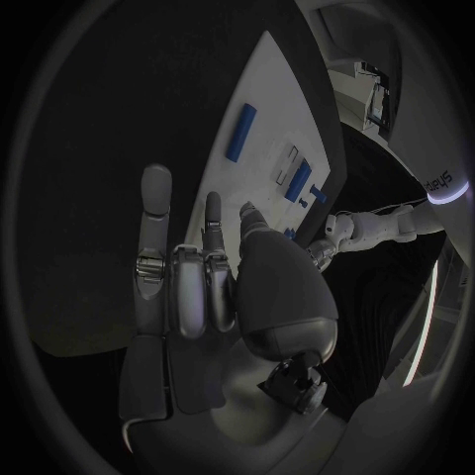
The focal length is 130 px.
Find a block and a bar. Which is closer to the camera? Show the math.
Block: at (300, 178), depth ≈ 20.7 cm
Bar: at (242, 133), depth ≈ 11.9 cm
Depths: 11.9 < 20.7
Answer: bar
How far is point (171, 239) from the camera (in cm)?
17.0
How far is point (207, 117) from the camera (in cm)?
10.7
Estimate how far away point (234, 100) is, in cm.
10.7
